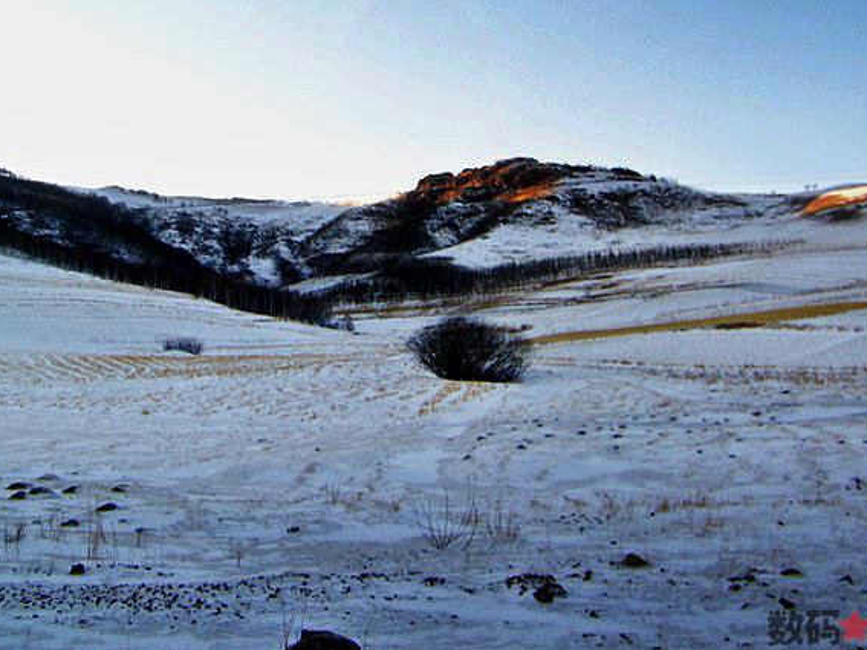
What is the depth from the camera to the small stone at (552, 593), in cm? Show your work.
Opposite edges: (532, 593), (567, 593)
Real span across the line of sight: about 33.0 cm
Span in pixels = 567 - 532 = 35 px
Focal length: about 640 px
Depth = focal length * real span / span in pixels = 640 * 33.0 / 35 = 603.4 cm
